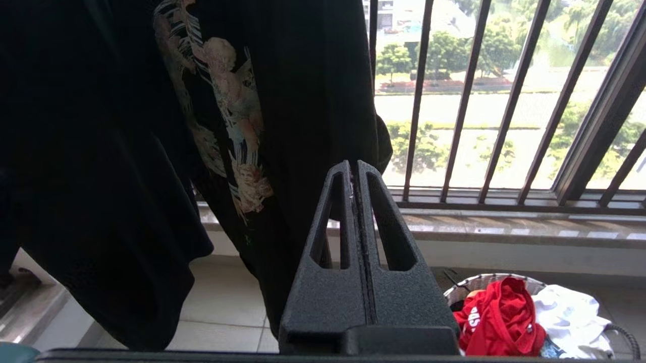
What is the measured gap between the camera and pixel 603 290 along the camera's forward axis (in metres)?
1.209

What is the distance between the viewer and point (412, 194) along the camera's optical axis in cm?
119.7

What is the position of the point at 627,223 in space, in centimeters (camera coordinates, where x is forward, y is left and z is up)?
(108.0, -100.8, -12.0)

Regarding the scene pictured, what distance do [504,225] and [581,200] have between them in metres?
0.272

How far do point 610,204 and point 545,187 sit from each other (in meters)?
0.194

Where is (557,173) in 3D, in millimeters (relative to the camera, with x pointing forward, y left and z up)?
(1117, -805, 47)

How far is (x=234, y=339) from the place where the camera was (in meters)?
1.212

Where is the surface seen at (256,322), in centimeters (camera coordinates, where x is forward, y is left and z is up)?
(124.6, 25.3, -51.5)

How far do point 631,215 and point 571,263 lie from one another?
241 mm

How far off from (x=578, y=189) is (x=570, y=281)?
0.391 m

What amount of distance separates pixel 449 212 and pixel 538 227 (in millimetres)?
286

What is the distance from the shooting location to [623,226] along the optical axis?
1.074 metres

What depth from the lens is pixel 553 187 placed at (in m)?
1.147

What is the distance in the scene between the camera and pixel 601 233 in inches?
41.63

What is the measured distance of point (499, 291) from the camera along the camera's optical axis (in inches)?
30.16

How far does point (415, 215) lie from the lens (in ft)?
3.932

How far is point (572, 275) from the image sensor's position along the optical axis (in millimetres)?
1220

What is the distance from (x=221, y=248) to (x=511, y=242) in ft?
3.687
